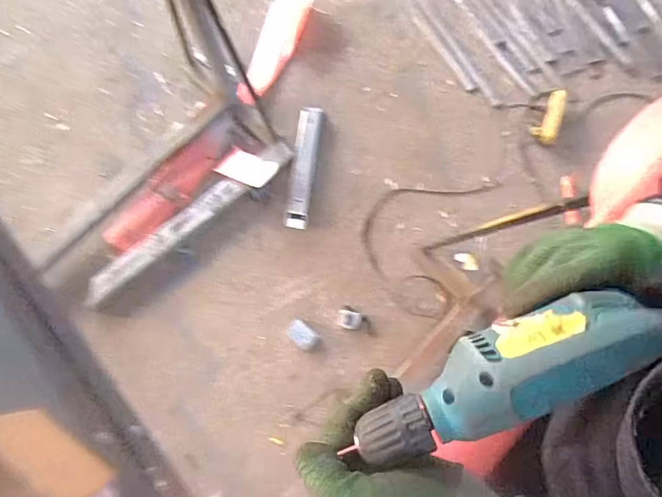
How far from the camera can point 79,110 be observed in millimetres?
1666

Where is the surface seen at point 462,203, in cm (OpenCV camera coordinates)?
(42.7, -14.4, 151.7)

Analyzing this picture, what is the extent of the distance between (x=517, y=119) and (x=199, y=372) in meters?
1.369

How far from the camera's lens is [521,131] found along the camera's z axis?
1.634 metres

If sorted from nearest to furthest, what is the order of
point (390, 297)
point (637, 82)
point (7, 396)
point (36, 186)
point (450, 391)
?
point (450, 391) → point (7, 396) → point (390, 297) → point (36, 186) → point (637, 82)

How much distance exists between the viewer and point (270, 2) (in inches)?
74.04

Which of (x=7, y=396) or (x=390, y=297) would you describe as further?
(x=390, y=297)

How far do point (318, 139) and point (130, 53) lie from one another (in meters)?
0.813

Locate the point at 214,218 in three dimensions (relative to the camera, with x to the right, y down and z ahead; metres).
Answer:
(-0.375, -0.094, 1.460)

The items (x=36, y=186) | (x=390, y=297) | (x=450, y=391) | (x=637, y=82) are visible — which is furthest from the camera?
(x=637, y=82)

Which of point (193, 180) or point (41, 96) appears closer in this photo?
point (193, 180)

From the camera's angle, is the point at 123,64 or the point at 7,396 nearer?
the point at 7,396

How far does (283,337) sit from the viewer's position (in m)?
1.393

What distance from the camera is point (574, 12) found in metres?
1.920

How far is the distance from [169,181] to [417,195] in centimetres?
82.2

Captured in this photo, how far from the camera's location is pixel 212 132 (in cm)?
155.9

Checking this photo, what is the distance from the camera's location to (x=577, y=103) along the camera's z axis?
1.671 m

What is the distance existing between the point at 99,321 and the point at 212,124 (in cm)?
74.1

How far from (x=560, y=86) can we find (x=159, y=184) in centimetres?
148.0

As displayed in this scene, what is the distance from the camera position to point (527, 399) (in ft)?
0.965

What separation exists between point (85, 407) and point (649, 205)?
0.578 meters

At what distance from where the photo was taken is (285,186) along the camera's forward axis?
1.478 metres

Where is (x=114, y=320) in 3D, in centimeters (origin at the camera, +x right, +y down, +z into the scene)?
(-67.8, 22.7, 140.8)
